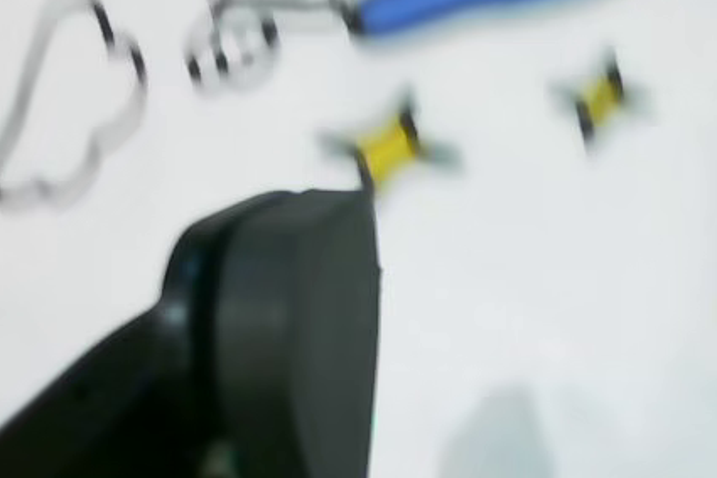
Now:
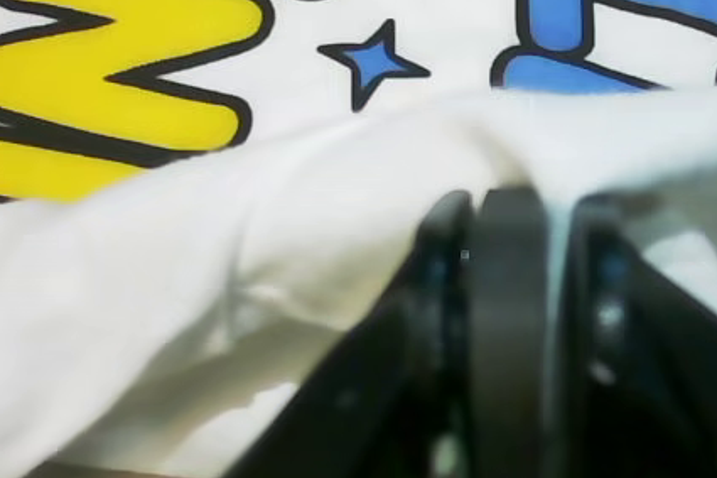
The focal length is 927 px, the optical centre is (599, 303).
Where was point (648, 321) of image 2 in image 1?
on the gripper
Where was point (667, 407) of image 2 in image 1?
on the gripper
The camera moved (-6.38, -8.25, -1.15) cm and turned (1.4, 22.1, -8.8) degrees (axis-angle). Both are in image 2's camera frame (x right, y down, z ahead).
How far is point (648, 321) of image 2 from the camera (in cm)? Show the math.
In image 1: it moves with the camera, so can't triangulate
Depth by eye ~ 9.5 cm
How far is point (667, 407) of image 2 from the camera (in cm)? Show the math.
In image 1: it moves with the camera, so can't triangulate
Depth by eye ~ 8.6 cm
